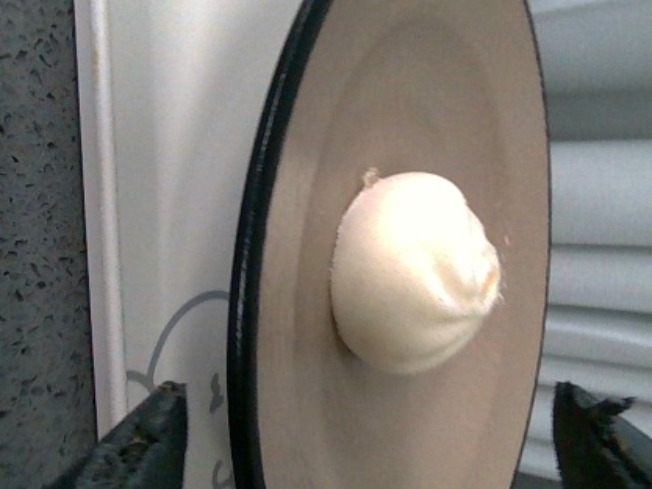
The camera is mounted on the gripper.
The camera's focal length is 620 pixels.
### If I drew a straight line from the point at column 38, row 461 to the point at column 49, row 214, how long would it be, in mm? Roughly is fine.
Around 52mm, point to point.

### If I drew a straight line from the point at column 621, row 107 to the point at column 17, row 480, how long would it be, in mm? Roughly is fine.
Around 379mm, point to point.

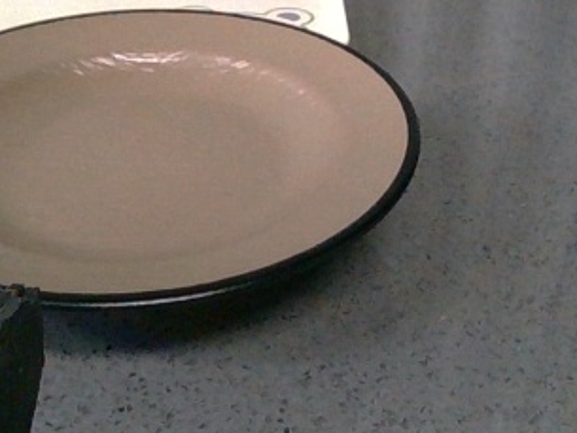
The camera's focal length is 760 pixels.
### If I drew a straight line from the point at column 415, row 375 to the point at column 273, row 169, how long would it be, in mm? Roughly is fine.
Around 108mm, point to point.

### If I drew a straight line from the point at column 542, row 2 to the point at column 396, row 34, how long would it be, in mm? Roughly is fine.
Around 144mm, point to point.

